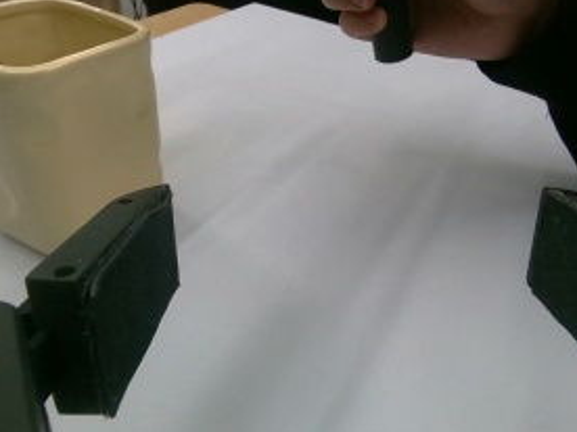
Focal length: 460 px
depth reading for point <109, 188> ... 24.3cm
estimated depth of the cream square cup located at <38, 117> ... 19.5cm
which nearer point <571, 366> vs point <34, 76> ... point <34, 76>
point <72, 170> depth (from camera) ... 21.7cm
which farther point <513, 349> vs point <174, 151> ... point <174, 151>
point <412, 24> depth estimate ... 26.4cm
